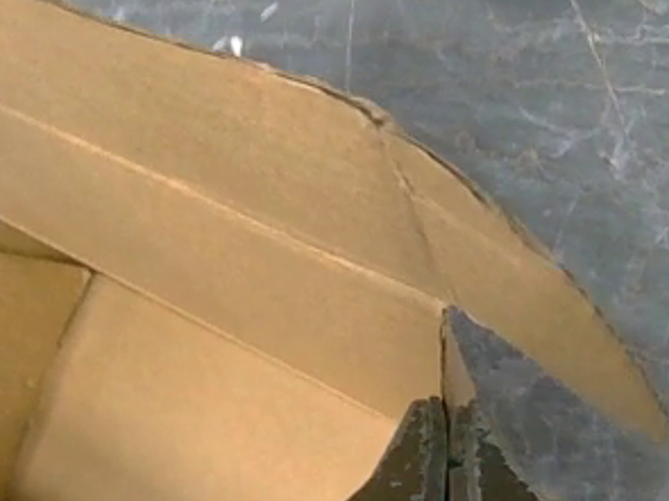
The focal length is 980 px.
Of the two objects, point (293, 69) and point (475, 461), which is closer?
point (475, 461)

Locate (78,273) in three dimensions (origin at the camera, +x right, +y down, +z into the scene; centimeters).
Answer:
(-8.1, 0.8, 33.1)

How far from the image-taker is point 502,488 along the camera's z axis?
102mm

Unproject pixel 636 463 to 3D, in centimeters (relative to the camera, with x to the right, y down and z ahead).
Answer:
(9.1, 6.4, 28.3)

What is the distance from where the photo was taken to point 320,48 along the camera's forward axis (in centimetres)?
35.4

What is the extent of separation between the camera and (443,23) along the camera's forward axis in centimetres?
34.2

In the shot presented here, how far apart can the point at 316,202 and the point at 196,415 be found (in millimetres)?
179

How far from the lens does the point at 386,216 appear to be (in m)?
0.140

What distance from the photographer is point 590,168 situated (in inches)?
12.28

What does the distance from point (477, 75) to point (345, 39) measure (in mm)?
50

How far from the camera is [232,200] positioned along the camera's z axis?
16.8 cm

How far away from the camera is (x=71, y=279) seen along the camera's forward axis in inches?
12.99

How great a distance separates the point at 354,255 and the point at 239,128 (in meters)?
0.027

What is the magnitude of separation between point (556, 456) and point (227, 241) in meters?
0.152

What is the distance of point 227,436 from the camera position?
1.013ft

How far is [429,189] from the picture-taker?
129mm

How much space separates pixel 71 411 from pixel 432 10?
183 millimetres

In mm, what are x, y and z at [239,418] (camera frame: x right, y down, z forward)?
(-28, 52, 308)
